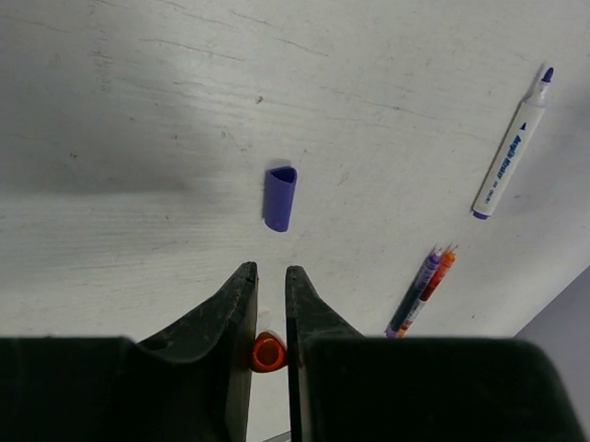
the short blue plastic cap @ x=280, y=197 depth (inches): 6.9
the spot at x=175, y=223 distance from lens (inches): 6.6
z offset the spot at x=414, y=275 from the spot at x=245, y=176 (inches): 6.2
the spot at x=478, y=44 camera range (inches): 7.3
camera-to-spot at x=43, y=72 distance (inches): 4.3
